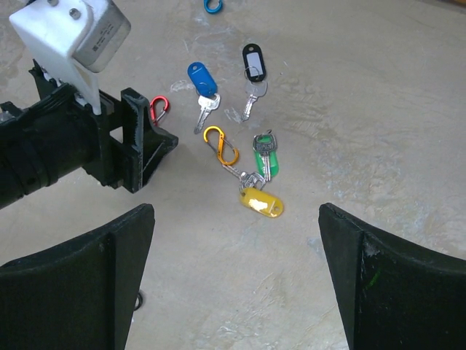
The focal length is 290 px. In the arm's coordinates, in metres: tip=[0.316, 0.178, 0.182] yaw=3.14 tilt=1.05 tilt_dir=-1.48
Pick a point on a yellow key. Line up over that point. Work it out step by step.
Yellow key: pixel (253, 198)
Spot straight below the gripper: (261, 216)
Gap right in the picture ≈ -0.008 m
Gap up in the picture ≈ 0.019 m
Picture right, in the arm's axes = (cos(yaw), sin(yaw)) = (cos(3.14), sin(3.14)) = (-1.000, 0.002)
Picture up, in the arm's axes = (-sin(yaw), cos(yaw)) = (-0.002, -1.000)
Move = gap right × picture right + gap up × picture up = -0.008 × (-1.000, 0.002) + 0.019 × (-0.002, -1.000) = (0.008, -0.019) m
New position = tip + move = (0.316, 0.178) + (0.008, -0.019) = (0.324, 0.159) m
Distance to move = √(0.008² + (-0.019)²) = 0.021 m
Lined up before the move (within 0.02 m)? 0.021 ≥ 0.02, so no
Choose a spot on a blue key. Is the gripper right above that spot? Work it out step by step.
Blue key: pixel (201, 78)
Spot straight below the gripper: (261, 216)
Gap right in the picture ≈ -0.066 m
Gap up in the picture ≈ 0.162 m
Picture right, in the arm's axes = (cos(yaw), sin(yaw)) = (cos(3.14), sin(3.14)) = (-1.000, 0.002)
Picture up, in the arm's axes = (-sin(yaw), cos(yaw)) = (-0.002, -1.000)
Move = gap right × picture right + gap up × picture up = -0.066 × (-1.000, 0.002) + 0.162 × (-0.002, -1.000) = (0.066, -0.162) m
New position = tip + move = (0.316, 0.178) + (0.066, -0.162) = (0.382, 0.016) m
Distance to move = √(0.066² + (-0.162)²) = 0.175 m
Lined up (within 0.02 m)? 0.175 ≥ 0.02, so no
